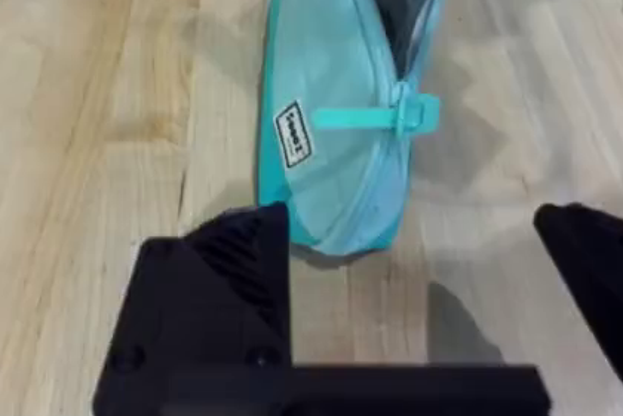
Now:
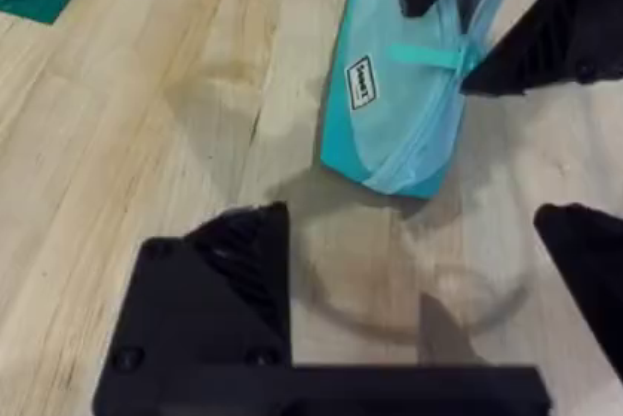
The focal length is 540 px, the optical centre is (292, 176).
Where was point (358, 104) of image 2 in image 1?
[293, 161]
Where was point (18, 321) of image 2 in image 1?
out of view
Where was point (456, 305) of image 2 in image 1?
hidden
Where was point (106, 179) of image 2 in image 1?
[10, 295]
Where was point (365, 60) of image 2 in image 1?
[294, 106]
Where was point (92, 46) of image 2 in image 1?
out of view
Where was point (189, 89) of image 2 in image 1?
[98, 161]
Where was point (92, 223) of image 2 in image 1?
[0, 357]
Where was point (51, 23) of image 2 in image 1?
out of view
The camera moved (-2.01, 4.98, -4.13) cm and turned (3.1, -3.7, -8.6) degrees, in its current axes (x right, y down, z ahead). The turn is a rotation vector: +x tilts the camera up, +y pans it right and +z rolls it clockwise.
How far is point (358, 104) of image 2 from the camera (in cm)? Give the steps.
Match in image 1: (293, 161)
Lens distortion: small
Corrected for the turn = (293, 161) rotated by (-3.1, 3.7, 8.6) degrees = (328, 193)
Parallax in y = 193 - 104 = 89 px
Pixels from centre = 193 - 176 = 17 px
Depth = (focal length * move down - pixels from centre * move ahead) / parallax = (540 * 4.98 - 17 * (-4.13)) / 89 = (2689.2 - (-70.21)) / 89 = 2759.41 / 89 = 31.0 cm
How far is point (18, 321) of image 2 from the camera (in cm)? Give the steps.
Match in image 1: out of view, so can't triangulate
Depth ~ 25.2 cm
